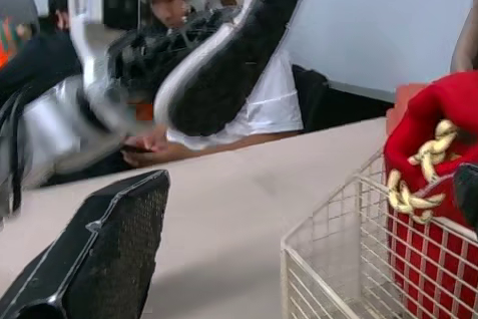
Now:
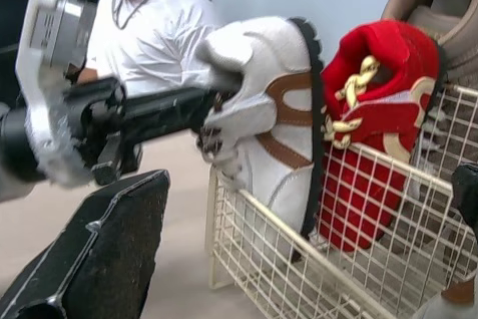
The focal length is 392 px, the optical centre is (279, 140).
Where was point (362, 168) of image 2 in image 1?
[449, 246]
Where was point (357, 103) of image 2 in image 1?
[436, 177]
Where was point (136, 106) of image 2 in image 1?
moved
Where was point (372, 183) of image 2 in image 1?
[465, 265]
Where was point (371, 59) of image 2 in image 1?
[448, 124]
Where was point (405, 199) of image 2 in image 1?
out of view
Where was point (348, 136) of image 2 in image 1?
[429, 212]
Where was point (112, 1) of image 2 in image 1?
hidden
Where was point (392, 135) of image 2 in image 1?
out of view
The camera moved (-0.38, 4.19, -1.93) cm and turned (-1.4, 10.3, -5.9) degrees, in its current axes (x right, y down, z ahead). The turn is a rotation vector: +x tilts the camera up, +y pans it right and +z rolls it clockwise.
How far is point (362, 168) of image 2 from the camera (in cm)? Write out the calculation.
Match in image 1: (449, 246)
Lens distortion: small
Without the rotation = (449, 246) rotated by (1.4, -10.3, 5.9) degrees = (360, 243)
Disparity in y = 243 - 168 = 75 px
Pixels from centre = 243 - 140 = 103 px
Depth = (focal length · move down - pixels from centre · move ahead) / disparity = (392 · 4.19 - 103 · (-1.93)) / 75 = (1642.48 - (-198.79)) / 75 = 1841.27 / 75 = 24.6 cm
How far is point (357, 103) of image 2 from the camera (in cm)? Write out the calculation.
Match in image 1: (436, 177)
Lens distortion: small
Without the rotation = (436, 177) rotated by (1.4, -10.3, 5.9) degrees = (355, 177)
Disparity in y = 177 - 103 = 74 px
Pixels from centre = 177 - 140 = 37 px
Depth = (focal length · move down - pixels from centre · move ahead) / disparity = (392 · 4.19 - 37 · (-1.93)) / 74 = (1642.48 - (-71.41)) / 74 = 1713.89 / 74 = 23.2 cm
